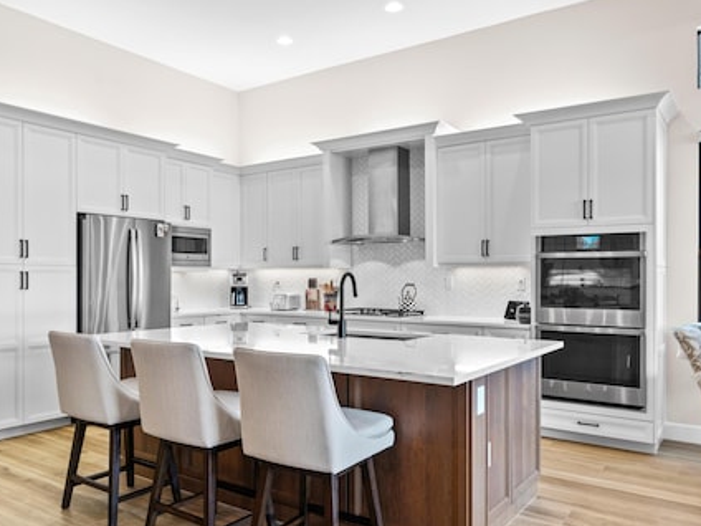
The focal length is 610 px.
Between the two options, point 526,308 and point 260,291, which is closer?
point 526,308

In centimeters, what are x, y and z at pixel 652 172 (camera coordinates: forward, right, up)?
(456, 211, 63)

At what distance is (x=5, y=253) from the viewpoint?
454 cm

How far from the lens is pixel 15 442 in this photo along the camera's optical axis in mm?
4449

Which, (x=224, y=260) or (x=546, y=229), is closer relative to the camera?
(x=546, y=229)

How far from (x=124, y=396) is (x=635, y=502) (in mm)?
2906

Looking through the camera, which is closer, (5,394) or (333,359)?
(333,359)

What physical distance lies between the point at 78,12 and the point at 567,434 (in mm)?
5388

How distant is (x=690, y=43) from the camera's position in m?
4.98

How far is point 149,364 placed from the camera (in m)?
2.71

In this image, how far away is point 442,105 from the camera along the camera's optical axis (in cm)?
615

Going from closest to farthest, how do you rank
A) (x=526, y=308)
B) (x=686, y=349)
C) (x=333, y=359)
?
(x=333, y=359) < (x=686, y=349) < (x=526, y=308)

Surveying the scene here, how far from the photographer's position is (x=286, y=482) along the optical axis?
3.10m

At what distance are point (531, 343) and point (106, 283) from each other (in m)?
3.62

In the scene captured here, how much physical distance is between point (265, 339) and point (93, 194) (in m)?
2.76

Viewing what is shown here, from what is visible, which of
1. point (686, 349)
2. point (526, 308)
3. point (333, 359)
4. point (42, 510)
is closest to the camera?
point (333, 359)

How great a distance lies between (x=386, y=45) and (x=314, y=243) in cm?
213

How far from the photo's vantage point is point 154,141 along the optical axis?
5.76m

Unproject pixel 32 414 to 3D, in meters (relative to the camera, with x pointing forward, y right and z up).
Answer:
(4.68, -2.58, -1.23)

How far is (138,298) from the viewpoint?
5.41 m

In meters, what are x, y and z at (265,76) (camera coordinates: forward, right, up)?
(7.11, -1.00, 2.16)

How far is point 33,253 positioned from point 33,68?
1.77 m

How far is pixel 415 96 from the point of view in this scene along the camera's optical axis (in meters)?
6.32
